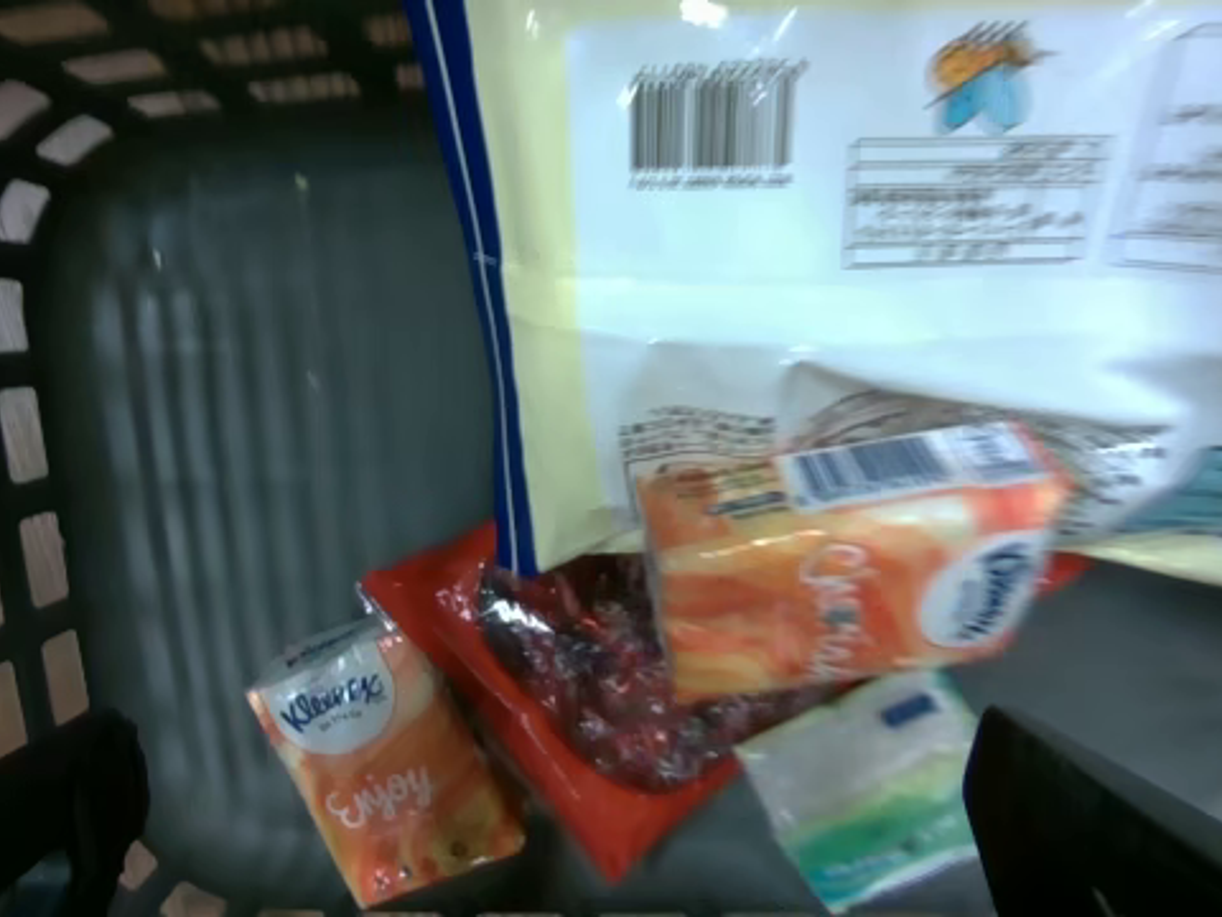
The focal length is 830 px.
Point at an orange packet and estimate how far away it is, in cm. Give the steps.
Position in the image: (851, 556)
Opposite edges: (658, 591), (1050, 530)
Size in pixels = √((1050 − 658)² + (591 − 530)²) = 397 px
Real size ≈ 7.3 cm
Distance from the camera = focal length × real size / size in pixels = 830 × 7.3 / 397 = 15.3 cm
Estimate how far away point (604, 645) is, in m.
0.208
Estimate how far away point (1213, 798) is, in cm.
23.3
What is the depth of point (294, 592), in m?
0.250
